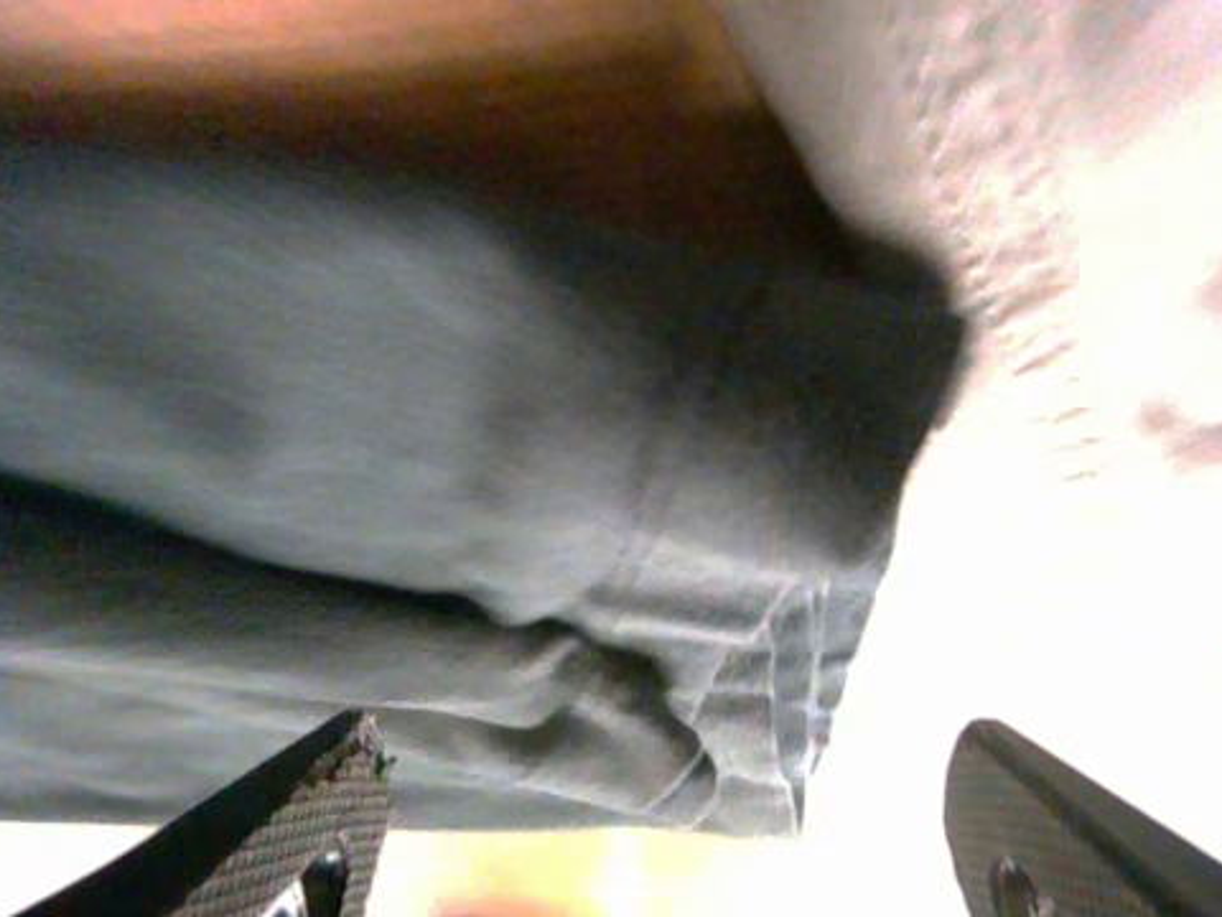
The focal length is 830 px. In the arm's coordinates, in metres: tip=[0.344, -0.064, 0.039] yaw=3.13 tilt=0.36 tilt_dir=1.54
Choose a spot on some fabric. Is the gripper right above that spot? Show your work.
Fabric: pixel (1177, 174)
Where the gripper would land: (666, 559)
Offset right in the picture ≈ 0.049 m
Offset up in the picture ≈ 0.056 m
Picture right, in the arm's axes = (cos(yaw), sin(yaw)) = (cos(3.13), sin(3.13)) = (-1.000, 0.012)
Picture up, in the arm's axes = (-sin(yaw), cos(yaw)) = (-0.012, -1.000)
Move = offset right · picture right + offset up · picture up = 0.049 · (-1.000, 0.012) + 0.056 · (-0.012, -1.000) = (-0.050, -0.055) m
New position = tip + move = (0.344, -0.064) + (-0.050, -0.055) = (0.294, -0.119) m
Length of the move = √((-0.050)² + (-0.055)²) = 0.074 m
Lined up (within 0.02 m)? 0.074 ≥ 0.02, so no
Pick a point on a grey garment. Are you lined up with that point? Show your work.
Grey garment: pixel (393, 385)
Where the gripper would land: (666, 559)
Offset right in the picture ≈ -0.032 m
Offset up in the picture ≈ 0.029 m
Picture right, in the arm's axes = (cos(yaw), sin(yaw)) = (cos(3.13), sin(3.13)) = (-1.000, 0.012)
Picture up, in the arm's axes = (-sin(yaw), cos(yaw)) = (-0.012, -1.000)
Move = offset right · picture right + offset up · picture up = -0.032 · (-1.000, 0.012) + 0.029 · (-0.012, -1.000) = (0.032, -0.029) m
New position = tip + move = (0.344, -0.064) + (0.032, -0.029) = (0.376, -0.093) m
Length of the move = √(0.032² + (-0.029)²) = 0.043 m
Lined up (within 0.02 m)? 0.043 ≥ 0.02, so no
